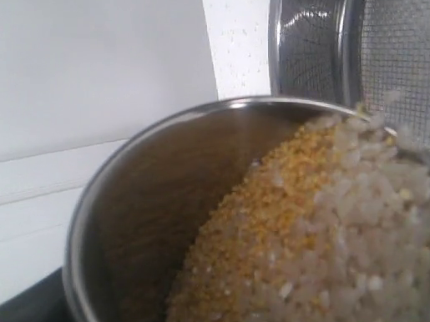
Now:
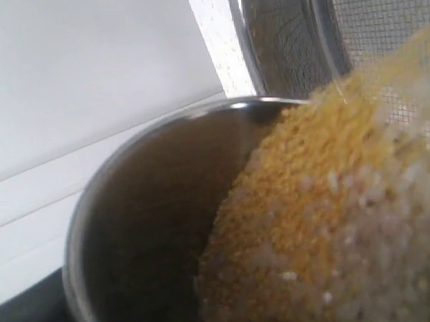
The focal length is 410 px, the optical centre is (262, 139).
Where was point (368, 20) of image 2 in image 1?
[394, 80]
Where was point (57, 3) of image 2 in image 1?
[65, 7]
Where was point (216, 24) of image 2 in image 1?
[231, 57]
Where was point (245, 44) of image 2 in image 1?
[275, 79]
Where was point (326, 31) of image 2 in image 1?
[351, 82]
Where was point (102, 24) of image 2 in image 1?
[105, 36]
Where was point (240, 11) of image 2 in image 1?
[277, 47]
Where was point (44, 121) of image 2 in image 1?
[24, 118]
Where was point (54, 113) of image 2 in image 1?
[36, 113]
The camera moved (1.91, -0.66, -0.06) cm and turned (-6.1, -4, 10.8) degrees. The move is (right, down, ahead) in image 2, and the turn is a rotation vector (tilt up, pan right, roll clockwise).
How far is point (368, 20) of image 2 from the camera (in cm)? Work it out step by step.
Match in image 1: (394, 80)
Lens distortion: small
Corrected for the turn = (394, 80) rotated by (6.1, 4, -10.8) degrees = (412, 5)
Shift in x = 412 - 368 = 44 px
Pixels from centre = 412 - 262 = 150 px
Depth = (focal length * move right - pixels from centre * move ahead) / shift = (410 * 1.91 - 150 * (-0.06)) / 44 = (783.1 - (-9)) / 44 = 792.1 / 44 = 18.0 cm
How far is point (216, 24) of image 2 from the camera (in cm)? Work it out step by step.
Match in image 1: (231, 57)
Lens distortion: small
Corrected for the turn = (231, 57) rotated by (6.1, 4, -10.8) degrees = (240, 16)
Shift in x = 240 - 216 = 24 px
Pixels from centre = 240 - 262 = -22 px
Depth = (focal length * move right - pixels from centre * move ahead) / shift = (410 * 1.91 - (-22) * (-0.06)) / 24 = (783.1 - 1.32) / 24 = 781.78 / 24 = 32.6 cm
